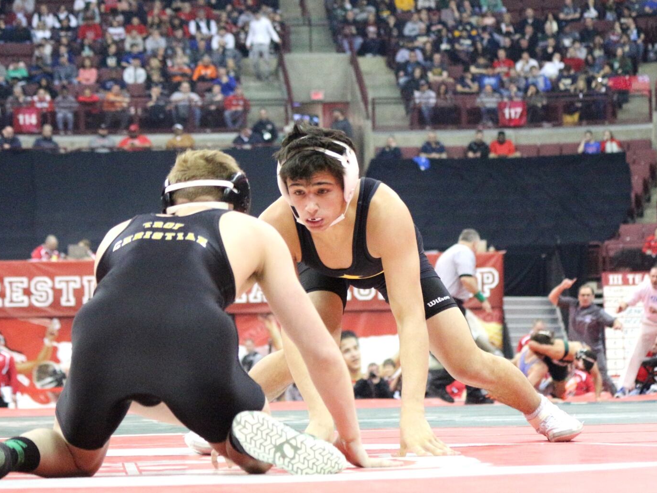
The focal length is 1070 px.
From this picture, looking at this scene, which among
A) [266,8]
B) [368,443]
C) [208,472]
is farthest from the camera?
[266,8]

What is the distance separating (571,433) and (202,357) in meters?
2.22

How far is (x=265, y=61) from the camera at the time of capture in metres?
22.2

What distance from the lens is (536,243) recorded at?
1715 centimetres

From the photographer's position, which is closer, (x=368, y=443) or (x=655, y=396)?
(x=368, y=443)

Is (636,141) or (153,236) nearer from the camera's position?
(153,236)

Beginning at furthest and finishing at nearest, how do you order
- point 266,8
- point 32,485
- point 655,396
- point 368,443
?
point 266,8
point 655,396
point 368,443
point 32,485

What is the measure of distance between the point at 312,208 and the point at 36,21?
20.2 m

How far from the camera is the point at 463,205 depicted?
17.8m

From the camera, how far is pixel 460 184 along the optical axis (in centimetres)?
1801

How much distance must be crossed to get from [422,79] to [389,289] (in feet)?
58.4

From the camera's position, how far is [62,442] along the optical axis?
9.79ft

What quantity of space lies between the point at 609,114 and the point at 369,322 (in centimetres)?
985

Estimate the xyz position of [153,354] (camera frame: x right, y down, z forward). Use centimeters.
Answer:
(-45, 27, 274)

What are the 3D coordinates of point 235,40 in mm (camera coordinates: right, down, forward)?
(-1973, -4344, 22695)

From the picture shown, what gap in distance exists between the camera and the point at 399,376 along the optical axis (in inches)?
479

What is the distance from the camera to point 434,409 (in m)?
9.33

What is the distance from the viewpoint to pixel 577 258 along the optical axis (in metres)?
16.4

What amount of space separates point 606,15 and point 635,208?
6.41 metres

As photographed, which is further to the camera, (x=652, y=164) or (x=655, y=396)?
(x=652, y=164)

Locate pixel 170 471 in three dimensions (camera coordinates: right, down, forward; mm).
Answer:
(-474, 675, 3228)

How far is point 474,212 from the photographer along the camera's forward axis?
17.7m

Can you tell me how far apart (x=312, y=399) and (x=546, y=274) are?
1281 cm
